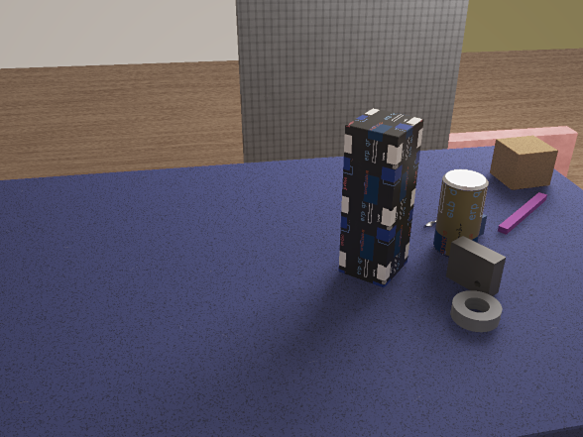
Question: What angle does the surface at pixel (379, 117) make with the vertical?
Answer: roughly 90 deg

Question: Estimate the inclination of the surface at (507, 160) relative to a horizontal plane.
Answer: roughly 90 deg

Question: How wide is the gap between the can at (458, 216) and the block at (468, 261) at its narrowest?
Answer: roughly 2.8 cm

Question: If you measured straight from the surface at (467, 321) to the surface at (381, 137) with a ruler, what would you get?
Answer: roughly 25.7 cm

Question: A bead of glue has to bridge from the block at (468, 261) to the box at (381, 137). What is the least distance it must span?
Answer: roughly 6.3 cm

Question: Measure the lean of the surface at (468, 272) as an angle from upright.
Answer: roughly 0 deg

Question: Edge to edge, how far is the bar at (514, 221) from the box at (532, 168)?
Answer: roughly 3.8 cm

